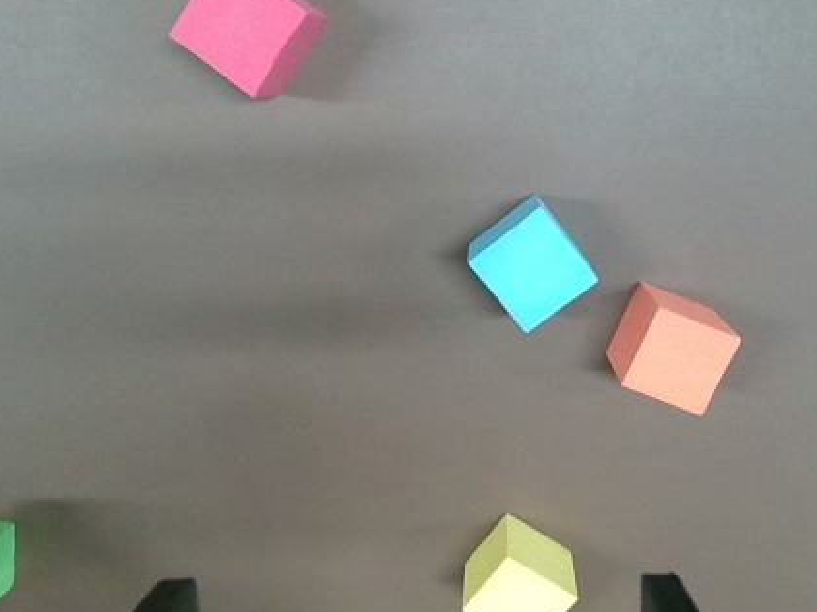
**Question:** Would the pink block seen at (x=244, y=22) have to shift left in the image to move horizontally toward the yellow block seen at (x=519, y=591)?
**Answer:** no

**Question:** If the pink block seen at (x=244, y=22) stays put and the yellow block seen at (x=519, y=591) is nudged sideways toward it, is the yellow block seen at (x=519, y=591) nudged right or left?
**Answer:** left

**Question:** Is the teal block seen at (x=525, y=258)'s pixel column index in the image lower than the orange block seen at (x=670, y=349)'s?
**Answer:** yes

